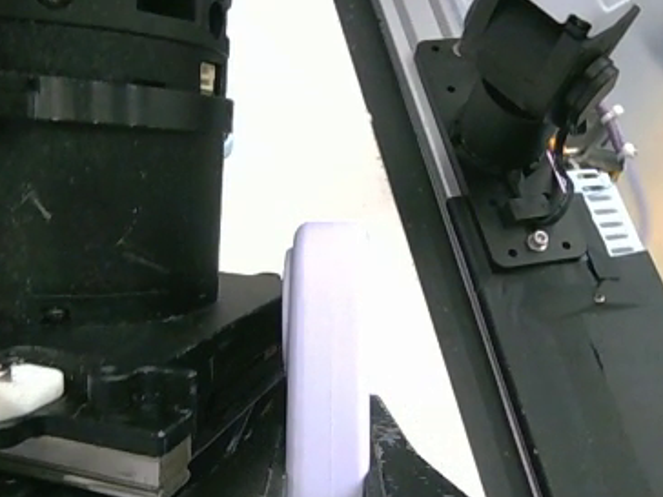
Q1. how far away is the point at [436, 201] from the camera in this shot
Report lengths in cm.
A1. 49.9

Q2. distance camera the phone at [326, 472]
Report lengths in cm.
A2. 9.9

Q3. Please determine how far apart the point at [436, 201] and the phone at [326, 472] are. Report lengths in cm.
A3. 41.2

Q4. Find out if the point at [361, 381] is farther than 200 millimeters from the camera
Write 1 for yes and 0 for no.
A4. 0

